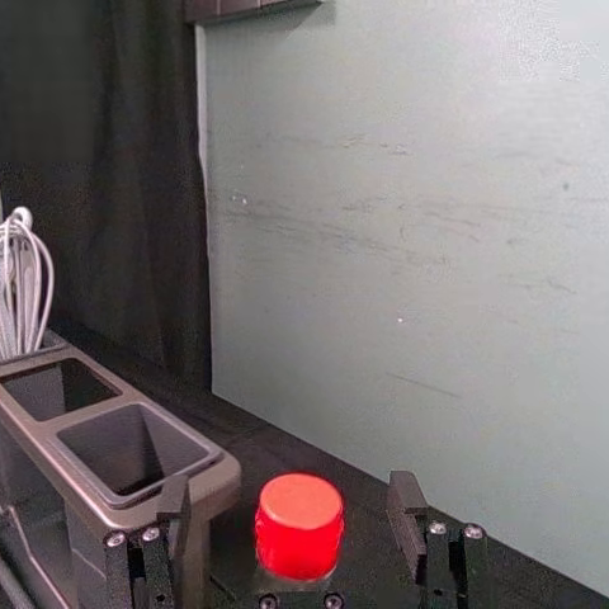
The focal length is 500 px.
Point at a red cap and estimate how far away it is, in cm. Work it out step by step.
Position in the image: (300, 524)
Edges: (254, 527), (344, 527)
Size in pixels = 344 - 254 = 90 px
Actual size ≈ 3.3 cm
Distance = focal length * actual size / size in pixels = 500 * 3.3 / 90 = 18.3 cm
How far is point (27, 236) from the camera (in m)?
0.287
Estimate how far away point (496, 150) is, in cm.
60.9
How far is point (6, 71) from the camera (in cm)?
77.1
